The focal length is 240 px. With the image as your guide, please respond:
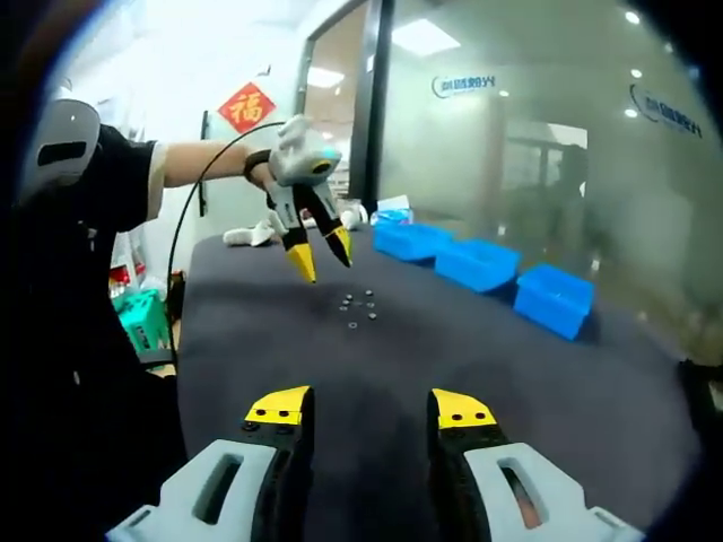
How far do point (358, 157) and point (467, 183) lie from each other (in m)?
0.507

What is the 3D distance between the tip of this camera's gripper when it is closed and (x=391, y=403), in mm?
58

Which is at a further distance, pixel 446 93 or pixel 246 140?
pixel 246 140

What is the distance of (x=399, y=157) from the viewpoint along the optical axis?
0.827m

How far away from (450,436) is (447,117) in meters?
0.818

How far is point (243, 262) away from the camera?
1.392 feet

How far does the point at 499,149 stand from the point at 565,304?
0.483 metres

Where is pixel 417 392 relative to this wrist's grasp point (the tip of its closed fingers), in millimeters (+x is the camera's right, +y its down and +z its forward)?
(26, 38, 52)

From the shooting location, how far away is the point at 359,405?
0.164 metres

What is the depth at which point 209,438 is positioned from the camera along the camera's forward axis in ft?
0.360

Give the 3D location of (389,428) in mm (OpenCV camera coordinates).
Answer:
(12, 106, 146)

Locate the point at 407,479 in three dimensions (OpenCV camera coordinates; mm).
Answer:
(21, 123, 107)

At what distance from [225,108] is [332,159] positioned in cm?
173.5

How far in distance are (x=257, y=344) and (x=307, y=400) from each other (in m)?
0.154

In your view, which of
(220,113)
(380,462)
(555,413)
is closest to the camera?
(380,462)

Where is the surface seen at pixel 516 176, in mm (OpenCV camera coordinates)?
(378, -268, 503)

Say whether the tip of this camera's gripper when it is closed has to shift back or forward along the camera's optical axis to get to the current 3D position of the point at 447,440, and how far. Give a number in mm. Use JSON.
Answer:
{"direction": "back", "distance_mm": 63}

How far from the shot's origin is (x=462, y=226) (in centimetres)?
68.5

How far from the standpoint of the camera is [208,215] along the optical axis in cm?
143.2

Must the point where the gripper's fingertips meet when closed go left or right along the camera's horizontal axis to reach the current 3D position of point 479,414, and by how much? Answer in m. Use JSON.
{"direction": "right", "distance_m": 0.031}

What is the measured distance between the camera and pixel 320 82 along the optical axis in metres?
1.284

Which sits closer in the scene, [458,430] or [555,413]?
[458,430]

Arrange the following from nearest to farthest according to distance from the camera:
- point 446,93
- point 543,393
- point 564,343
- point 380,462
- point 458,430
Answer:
point 458,430 → point 380,462 → point 543,393 → point 564,343 → point 446,93

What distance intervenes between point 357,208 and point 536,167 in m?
0.587

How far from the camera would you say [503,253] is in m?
0.446

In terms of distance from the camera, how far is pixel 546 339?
0.812ft

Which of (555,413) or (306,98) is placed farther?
(306,98)
